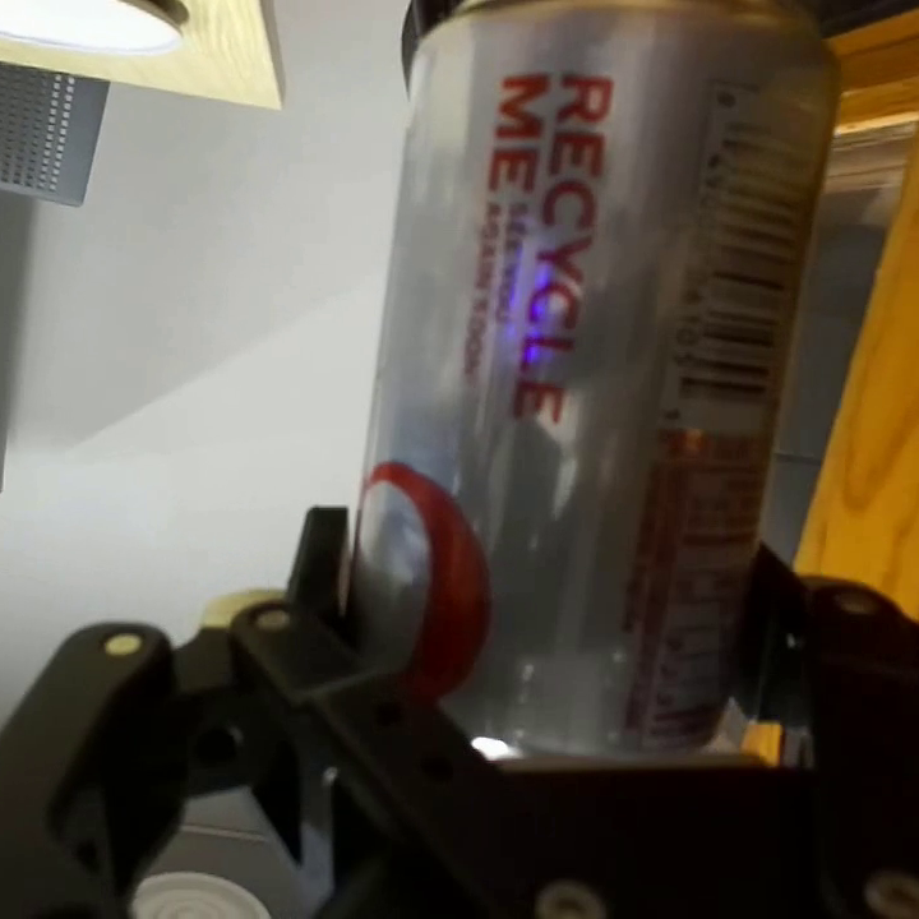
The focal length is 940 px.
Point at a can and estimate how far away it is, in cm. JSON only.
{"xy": [622, 119], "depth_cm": 10.7}
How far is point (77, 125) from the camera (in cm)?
129.5
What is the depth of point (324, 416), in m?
2.689
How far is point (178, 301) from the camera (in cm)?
259.0
